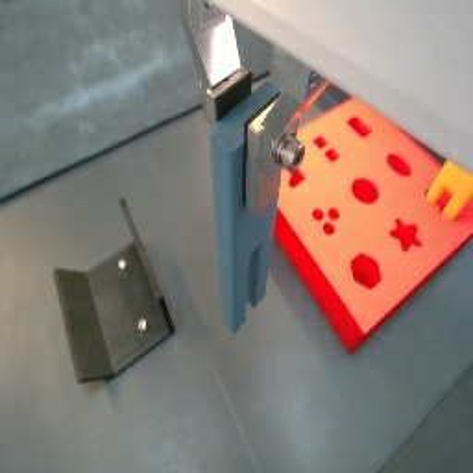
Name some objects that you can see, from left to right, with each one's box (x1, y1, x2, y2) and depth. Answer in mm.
1. black metal bracket: [55, 200, 174, 382]; 361 mm
2. red shape sorting board: [275, 100, 473, 351]; 362 mm
3. yellow plastic block: [427, 161, 473, 222]; 342 mm

